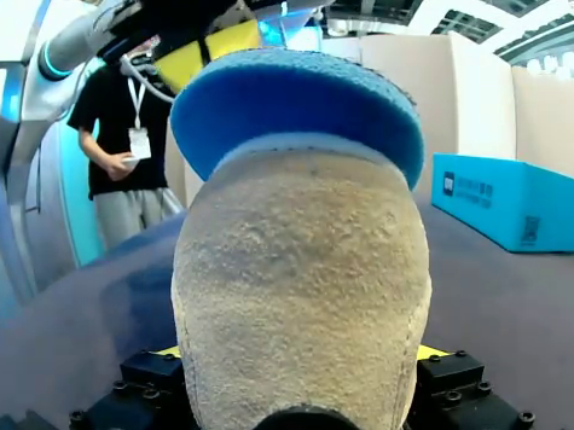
The point at [125, 273] vs the point at [309, 313]: is the first one farther from the camera? Answer in JSON. Answer: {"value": true}
The point at [244, 331] vs the point at [162, 151]: is the first one farther from the camera? Answer in JSON. Answer: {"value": false}
The point at [110, 323] vs the point at [419, 327]: is the first one farther from the camera? Answer in JSON. Answer: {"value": true}
